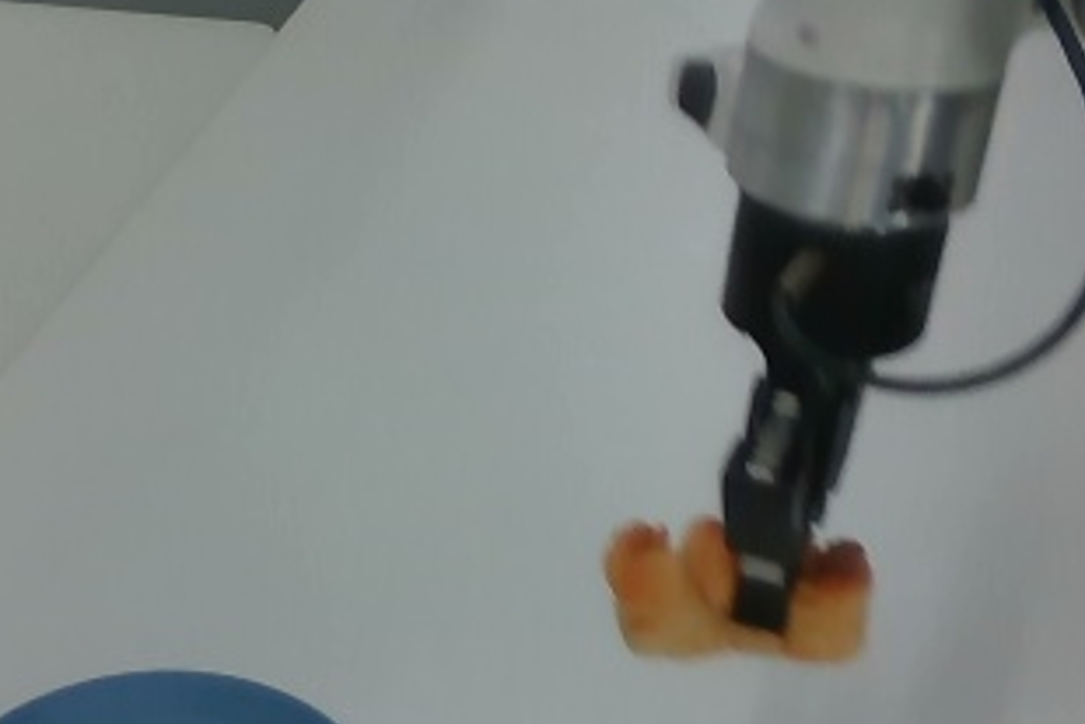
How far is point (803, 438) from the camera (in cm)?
78.1
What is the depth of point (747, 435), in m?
0.810
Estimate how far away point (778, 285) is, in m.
0.760
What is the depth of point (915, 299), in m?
0.760
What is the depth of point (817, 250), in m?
0.769
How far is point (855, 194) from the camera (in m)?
0.726
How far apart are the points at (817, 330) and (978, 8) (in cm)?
12.3
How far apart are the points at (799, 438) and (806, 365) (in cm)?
2.9
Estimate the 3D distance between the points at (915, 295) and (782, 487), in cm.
8.3
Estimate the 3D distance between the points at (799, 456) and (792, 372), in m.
0.038
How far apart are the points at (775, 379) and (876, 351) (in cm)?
3.7
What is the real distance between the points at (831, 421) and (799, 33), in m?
0.151
